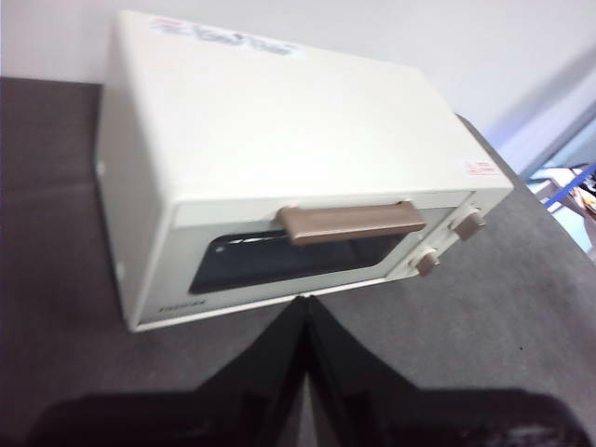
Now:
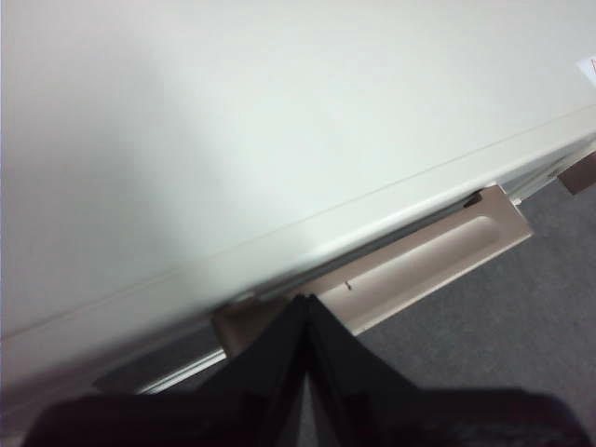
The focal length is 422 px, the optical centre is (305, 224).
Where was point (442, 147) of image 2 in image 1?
[384, 175]
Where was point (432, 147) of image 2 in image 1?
[379, 174]
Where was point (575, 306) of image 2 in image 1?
[475, 349]
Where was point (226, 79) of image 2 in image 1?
[294, 129]
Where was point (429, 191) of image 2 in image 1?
[376, 189]
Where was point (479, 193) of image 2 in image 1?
[401, 202]
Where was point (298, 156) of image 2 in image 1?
[322, 162]
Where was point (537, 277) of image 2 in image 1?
[449, 324]
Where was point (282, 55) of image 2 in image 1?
[317, 127]
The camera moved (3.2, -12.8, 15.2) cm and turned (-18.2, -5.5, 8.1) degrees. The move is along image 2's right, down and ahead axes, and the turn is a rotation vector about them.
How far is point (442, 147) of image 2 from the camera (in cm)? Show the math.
Match in image 1: (384, 175)
Lens distortion: small
With the camera's turn undone = (384, 175) rotated by (18.2, 5.5, -8.1) degrees = (418, 10)
Disparity in y = 10 - 147 = -137 px
Pixels from centre = 10 - 224 = -214 px
Depth = (focal length * move down - pixels from centre * move ahead) / disparity = (422 * (-12.8) - (-214) * 15.2) / (-137) = (-5401.6 - (-3252.8)) / (-137) = -2148.8 / (-137) = 15.7 cm
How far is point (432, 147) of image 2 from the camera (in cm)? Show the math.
Match in image 1: (379, 174)
Lens distortion: small
With the camera's turn undone = (379, 174) rotated by (18.2, 5.5, -8.1) degrees = (412, 10)
Disparity in y = 10 - 147 = -137 px
Pixels from centre = 10 - 224 = -214 px
Depth = (focal length * move down - pixels from centre * move ahead) / disparity = (422 * (-12.8) - (-214) * 15.2) / (-137) = (-5401.6 - (-3252.8)) / (-137) = -2148.8 / (-137) = 15.7 cm
